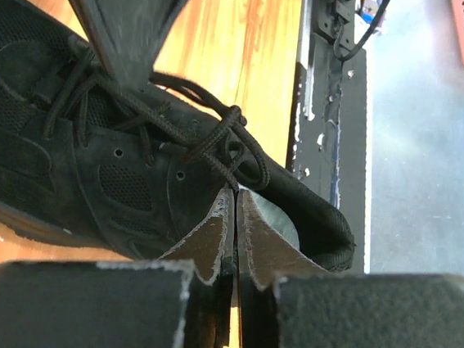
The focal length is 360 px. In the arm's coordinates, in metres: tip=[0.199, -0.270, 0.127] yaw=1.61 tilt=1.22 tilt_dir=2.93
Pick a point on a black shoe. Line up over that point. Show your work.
Black shoe: at (75, 157)
Going straight down, the gripper lands at: (136, 214)
Error right in the image ≈ -0.056 m
Error up in the image ≈ 0.017 m
Image right, in the arm's axes = (cos(yaw), sin(yaw)) = (cos(1.61), sin(1.61)) = (-0.039, 0.999)
Image up, in the arm's axes = (-sin(yaw), cos(yaw)) = (-0.999, -0.039)
Move = error right × image right + error up × image up = -0.056 × (-0.039, 0.999) + 0.017 × (-0.999, -0.039) = (-0.015, -0.057) m
New position = tip + move = (0.199, -0.270) + (-0.015, -0.057) = (0.184, -0.327) m
Length of the move = √((-0.015)² + (-0.057)²) = 0.059 m
Lined up to begin with (within 0.02 m)? 0.059 ≥ 0.02, so no
